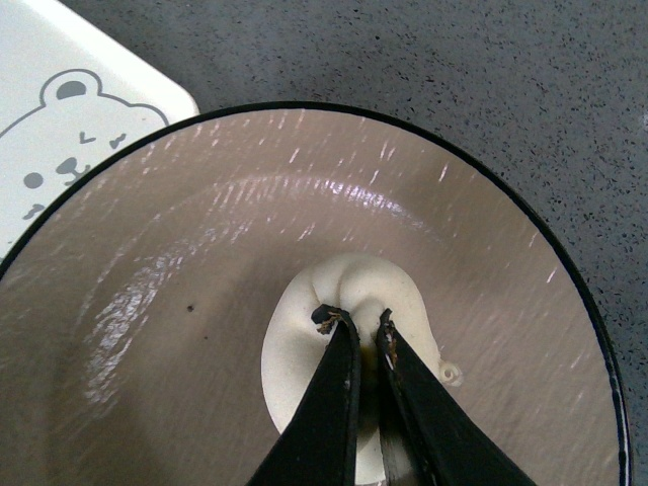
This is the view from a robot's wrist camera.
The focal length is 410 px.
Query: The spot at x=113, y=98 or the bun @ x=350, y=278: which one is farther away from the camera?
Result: Farther: the spot at x=113, y=98
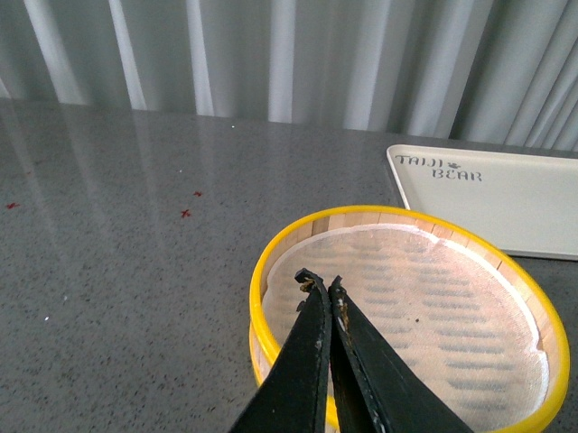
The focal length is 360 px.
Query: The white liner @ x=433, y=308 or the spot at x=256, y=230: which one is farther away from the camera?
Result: Farther: the spot at x=256, y=230
